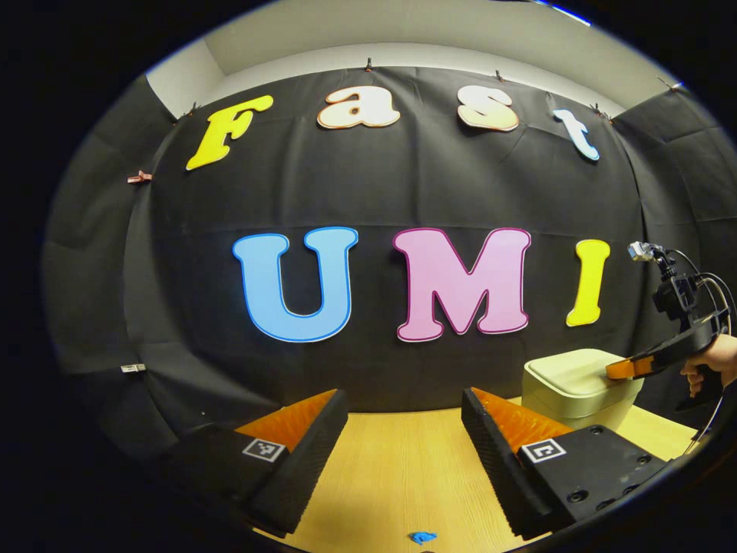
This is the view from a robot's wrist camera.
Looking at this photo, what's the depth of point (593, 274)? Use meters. 0.528 meters
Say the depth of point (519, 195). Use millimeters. 552 millimeters
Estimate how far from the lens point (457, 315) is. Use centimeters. 57.6 centimeters
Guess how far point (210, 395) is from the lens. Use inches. 24.7 inches
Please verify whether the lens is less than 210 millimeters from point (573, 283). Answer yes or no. No
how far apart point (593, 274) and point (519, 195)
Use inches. 14.9 inches
